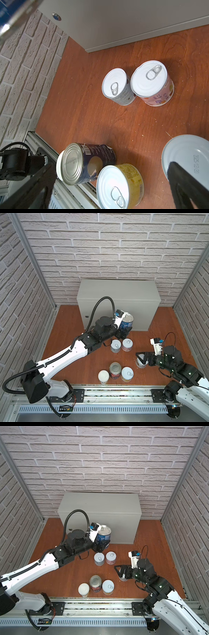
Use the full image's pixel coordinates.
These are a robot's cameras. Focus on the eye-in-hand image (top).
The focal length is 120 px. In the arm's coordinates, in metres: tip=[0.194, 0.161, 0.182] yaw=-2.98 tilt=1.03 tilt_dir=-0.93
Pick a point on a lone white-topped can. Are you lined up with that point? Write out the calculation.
Lone white-topped can: at (200, 163)
Where the gripper would land if lowered vertically: (166, 159)
Gap right in the image ≈ 0.056 m
Gap up in the image ≈ -0.001 m
Image right, in the arm's axes = (cos(yaw), sin(yaw)) = (cos(-2.98), sin(-2.98)) = (-0.987, -0.161)
Image up, in the arm's axes = (-sin(yaw), cos(yaw)) = (0.161, -0.987)
Move = gap right * image right + gap up * image up = 0.056 * (-0.987, -0.161) + (-0.001) * (0.161, -0.987) = (-0.055, -0.008) m
Target = tip + move = (0.194, 0.161) + (-0.055, -0.008) = (0.139, 0.153) m
Length of the move = sqrt((-0.055)^2 + (-0.008)^2) = 0.056 m
Lined up (within 0.02 m)? 0.056 >= 0.02, so no
